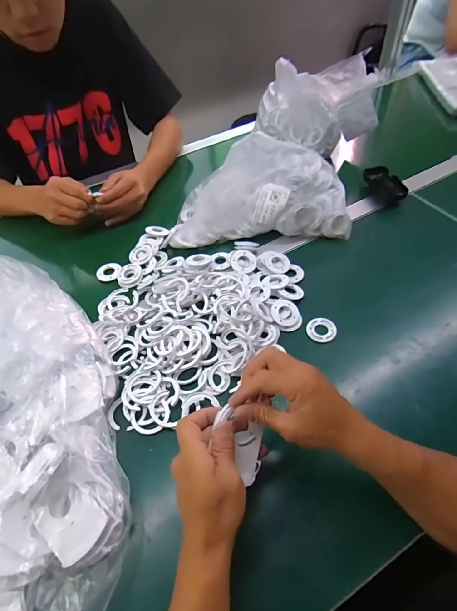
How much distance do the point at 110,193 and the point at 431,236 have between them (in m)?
0.591

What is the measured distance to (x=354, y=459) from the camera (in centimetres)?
30.9

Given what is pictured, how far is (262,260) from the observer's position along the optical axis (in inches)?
23.86

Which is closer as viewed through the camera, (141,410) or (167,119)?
(141,410)

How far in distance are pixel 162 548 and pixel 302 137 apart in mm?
763

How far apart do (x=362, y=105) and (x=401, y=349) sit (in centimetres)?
52.9

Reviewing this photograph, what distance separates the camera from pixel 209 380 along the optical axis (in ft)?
1.549

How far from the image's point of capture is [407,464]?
297 millimetres

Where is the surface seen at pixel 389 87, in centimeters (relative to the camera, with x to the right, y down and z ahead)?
(50.7, -67.6, 113.8)

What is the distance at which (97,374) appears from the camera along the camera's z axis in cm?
45.3

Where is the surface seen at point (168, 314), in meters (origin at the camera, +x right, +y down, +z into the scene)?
(-0.093, 0.017, 0.537)

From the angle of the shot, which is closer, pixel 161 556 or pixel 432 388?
pixel 161 556

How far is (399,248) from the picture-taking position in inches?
24.31

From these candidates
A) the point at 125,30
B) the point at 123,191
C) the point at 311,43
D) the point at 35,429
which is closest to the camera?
the point at 35,429

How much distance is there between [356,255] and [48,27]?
25.75 inches

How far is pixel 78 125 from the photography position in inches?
32.63

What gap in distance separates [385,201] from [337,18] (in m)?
1.674

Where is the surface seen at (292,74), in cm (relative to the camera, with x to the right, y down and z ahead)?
(11.6, -40.4, 65.3)

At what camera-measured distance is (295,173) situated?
2.082ft

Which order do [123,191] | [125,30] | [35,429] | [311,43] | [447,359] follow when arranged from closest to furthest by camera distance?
[35,429] < [447,359] < [123,191] < [125,30] < [311,43]

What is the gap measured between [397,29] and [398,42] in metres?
0.039

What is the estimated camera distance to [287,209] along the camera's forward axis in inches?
24.75

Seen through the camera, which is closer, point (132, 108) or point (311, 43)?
point (132, 108)
